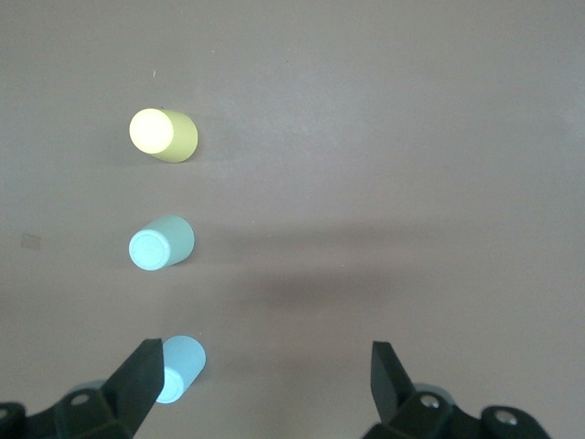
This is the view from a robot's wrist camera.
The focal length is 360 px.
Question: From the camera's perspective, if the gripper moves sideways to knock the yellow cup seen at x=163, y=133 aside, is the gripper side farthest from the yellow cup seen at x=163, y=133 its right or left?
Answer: right

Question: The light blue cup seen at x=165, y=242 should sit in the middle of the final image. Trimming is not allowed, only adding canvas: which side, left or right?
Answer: left

